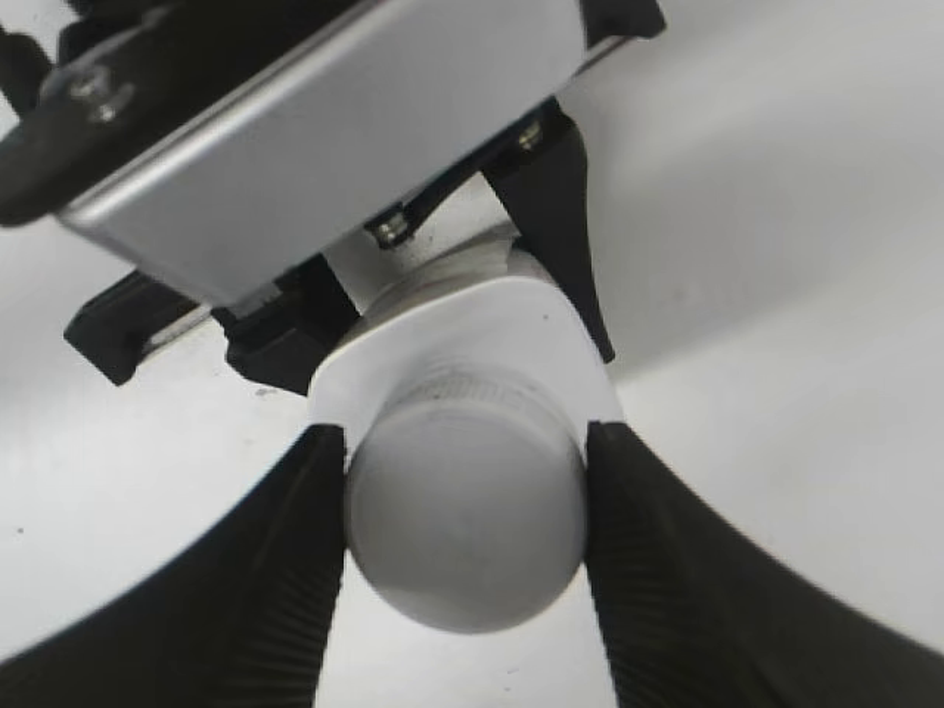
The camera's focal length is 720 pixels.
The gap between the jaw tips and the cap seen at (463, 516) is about 1.3 centimetres.
